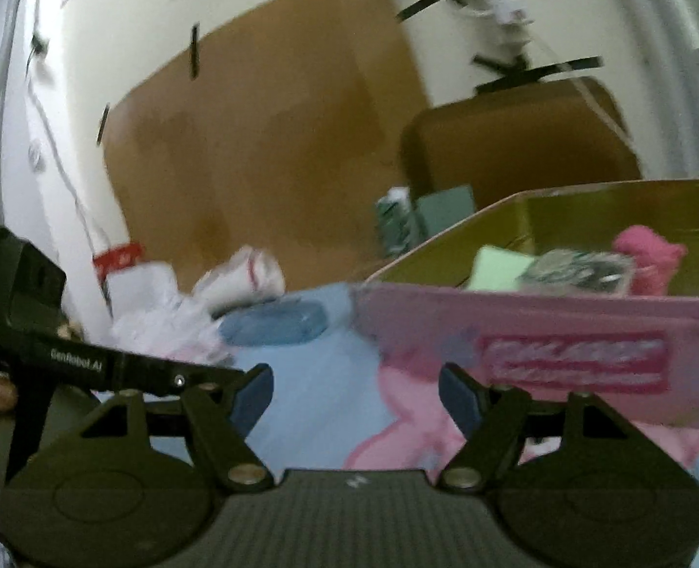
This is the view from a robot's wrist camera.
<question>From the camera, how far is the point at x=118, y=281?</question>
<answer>About 0.427m from the camera.</answer>
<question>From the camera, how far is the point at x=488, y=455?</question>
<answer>About 0.058m from the camera.</answer>
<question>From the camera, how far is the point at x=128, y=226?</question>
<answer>About 0.780m from the camera.</answer>
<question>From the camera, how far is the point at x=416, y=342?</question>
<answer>About 0.226m from the camera.</answer>
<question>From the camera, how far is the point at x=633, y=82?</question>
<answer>About 0.381m from the camera.</answer>
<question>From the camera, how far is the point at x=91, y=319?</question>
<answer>About 0.777m from the camera.</answer>
